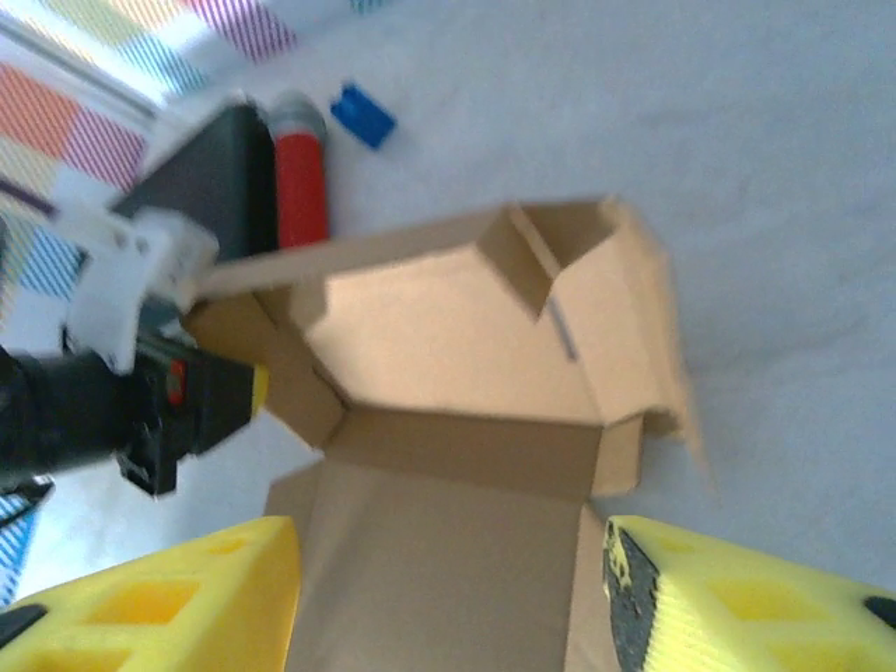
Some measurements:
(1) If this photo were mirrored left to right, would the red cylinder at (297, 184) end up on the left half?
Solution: No
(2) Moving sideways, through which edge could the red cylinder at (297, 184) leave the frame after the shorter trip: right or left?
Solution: Left
